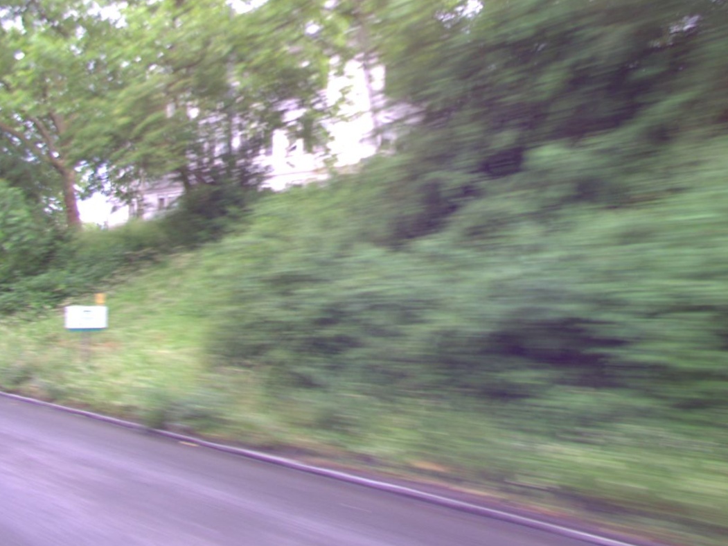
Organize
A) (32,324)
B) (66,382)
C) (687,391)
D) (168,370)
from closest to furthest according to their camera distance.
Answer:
(687,391)
(168,370)
(66,382)
(32,324)

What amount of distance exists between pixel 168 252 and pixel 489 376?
46.0ft

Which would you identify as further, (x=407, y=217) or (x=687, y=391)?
(x=407, y=217)

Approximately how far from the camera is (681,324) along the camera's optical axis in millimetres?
4887

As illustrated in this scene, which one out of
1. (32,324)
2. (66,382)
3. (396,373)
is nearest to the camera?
(396,373)

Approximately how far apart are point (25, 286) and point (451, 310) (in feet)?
46.5

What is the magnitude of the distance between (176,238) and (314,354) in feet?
37.3

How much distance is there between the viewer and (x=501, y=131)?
9157mm

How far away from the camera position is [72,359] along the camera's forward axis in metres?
12.2

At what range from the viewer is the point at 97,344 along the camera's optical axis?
1379cm

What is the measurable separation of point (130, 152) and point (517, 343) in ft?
40.3

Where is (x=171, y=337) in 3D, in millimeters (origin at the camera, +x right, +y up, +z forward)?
(-3383, -1111, 12355)

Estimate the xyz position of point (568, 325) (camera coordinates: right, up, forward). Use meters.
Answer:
(1.73, -0.43, 5.77)

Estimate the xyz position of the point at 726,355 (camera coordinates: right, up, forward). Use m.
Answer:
(2.69, -0.59, 5.01)

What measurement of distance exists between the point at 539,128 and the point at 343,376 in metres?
4.23

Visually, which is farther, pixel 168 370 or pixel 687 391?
pixel 168 370

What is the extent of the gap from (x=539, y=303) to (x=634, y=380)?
983 millimetres

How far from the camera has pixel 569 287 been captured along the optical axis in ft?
19.0

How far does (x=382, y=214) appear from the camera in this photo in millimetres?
11038

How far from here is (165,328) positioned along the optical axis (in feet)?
42.2

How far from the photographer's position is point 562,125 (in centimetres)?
848

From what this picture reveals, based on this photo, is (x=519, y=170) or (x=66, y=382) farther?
(x=66, y=382)

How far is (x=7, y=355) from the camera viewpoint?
527 inches
